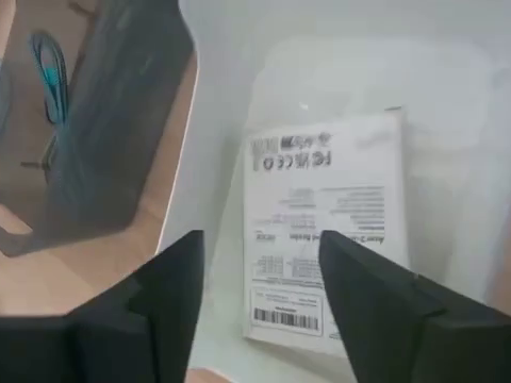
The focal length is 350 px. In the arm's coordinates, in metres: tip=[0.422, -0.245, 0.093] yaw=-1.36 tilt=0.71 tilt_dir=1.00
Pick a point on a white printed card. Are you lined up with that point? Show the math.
White printed card: at (290, 223)
Going straight down, the gripper lands at: (339, 242)
Error right in the picture ≈ -0.019 m
Error up in the picture ≈ 0.009 m
Picture right, in the arm's axes = (cos(yaw), sin(yaw)) = (cos(-1.36), sin(-1.36)) = (0.209, -0.978)
Picture up, in the arm's axes = (-sin(yaw), cos(yaw)) = (0.978, 0.209)
Move = error right · picture right + error up · picture up = -0.019 · (0.209, -0.978) + 0.009 · (0.978, 0.209) = (0.005, 0.020) m
Goal = tip + move = (0.422, -0.245) + (0.005, 0.020) = (0.427, -0.225) m
Distance to move = √(0.005² + 0.020²) = 0.021 m
Lined up (within 0.02 m)? 0.021 ≥ 0.02, so no
